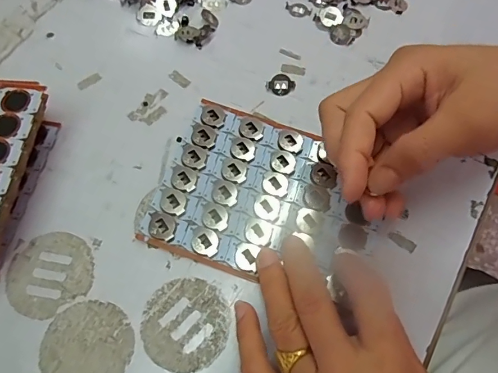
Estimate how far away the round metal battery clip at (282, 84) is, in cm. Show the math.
Edges: (272, 77), (289, 92)
Physical span ≈ 1.8 cm
Span in pixels = √((289 − 272)² + (92 − 77)²) = 23 px
Focal length ≈ 410 px
Distance from the camera = focal length × physical span ÷ span in pixels = 410 × 1.8 ÷ 23 = 32.1 cm
